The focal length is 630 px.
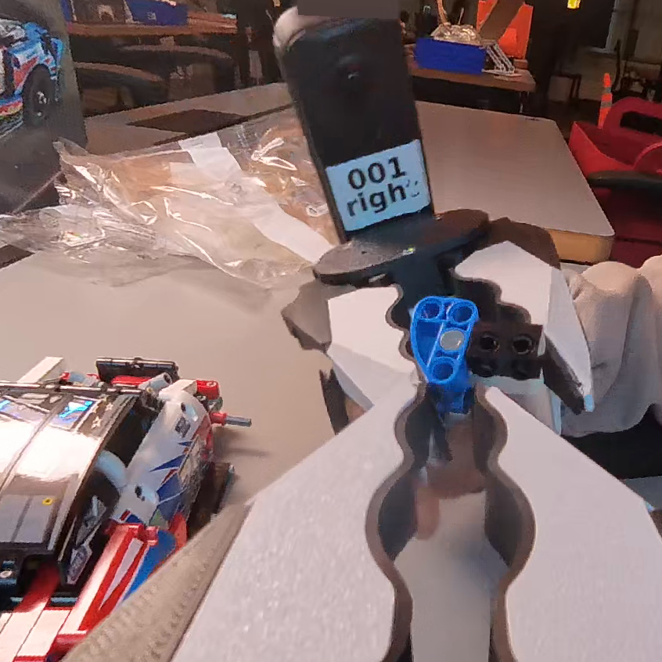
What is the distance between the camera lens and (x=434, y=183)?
0.918 metres

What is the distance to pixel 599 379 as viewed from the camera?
0.332 metres

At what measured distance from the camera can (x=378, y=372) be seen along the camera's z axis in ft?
0.576

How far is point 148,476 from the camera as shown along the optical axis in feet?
0.887

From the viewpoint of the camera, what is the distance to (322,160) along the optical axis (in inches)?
10.65

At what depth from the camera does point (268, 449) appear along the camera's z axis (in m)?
0.365

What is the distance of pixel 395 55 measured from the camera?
0.251 meters
